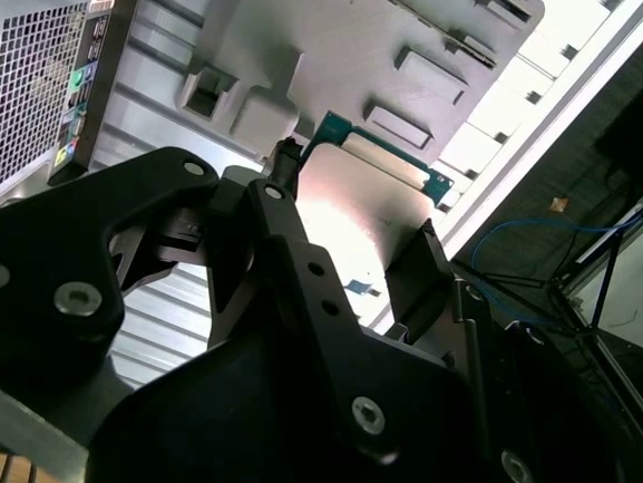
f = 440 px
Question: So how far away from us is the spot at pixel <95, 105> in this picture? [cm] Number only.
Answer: 34.7

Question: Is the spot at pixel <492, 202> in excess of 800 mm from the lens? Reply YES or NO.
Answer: NO

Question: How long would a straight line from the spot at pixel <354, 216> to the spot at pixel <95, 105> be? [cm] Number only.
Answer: 29.0

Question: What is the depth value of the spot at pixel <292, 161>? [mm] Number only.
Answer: 154

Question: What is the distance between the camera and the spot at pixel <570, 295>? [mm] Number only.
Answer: 1370

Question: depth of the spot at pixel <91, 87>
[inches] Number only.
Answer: 13.4

